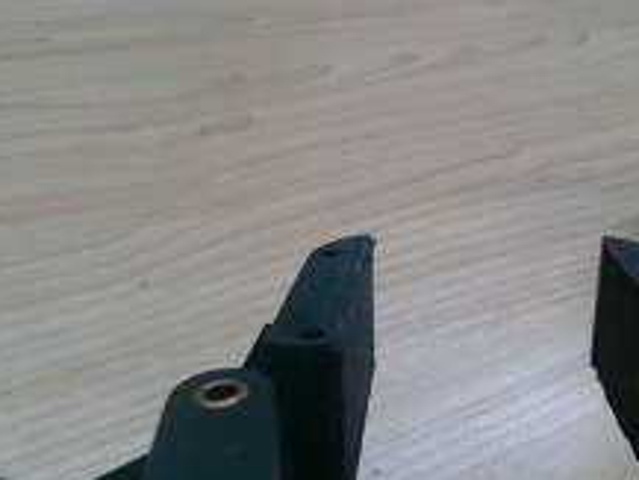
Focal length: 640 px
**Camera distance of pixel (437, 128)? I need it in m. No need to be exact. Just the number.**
0.28

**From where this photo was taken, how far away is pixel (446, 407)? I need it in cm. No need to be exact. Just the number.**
17

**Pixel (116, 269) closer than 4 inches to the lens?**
no

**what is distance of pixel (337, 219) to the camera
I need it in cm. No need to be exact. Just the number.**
23

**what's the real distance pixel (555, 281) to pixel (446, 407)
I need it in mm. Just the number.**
66

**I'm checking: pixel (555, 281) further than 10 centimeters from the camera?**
yes

